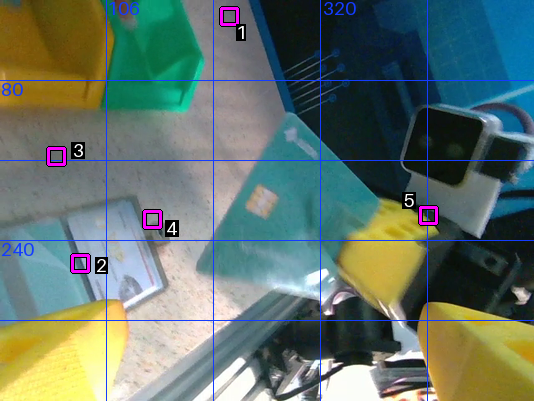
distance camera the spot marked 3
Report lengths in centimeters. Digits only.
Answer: 28.6
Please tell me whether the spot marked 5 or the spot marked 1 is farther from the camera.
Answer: spot marked 1
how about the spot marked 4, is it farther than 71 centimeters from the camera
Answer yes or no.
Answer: No.
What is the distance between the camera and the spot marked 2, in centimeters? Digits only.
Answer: 26.7
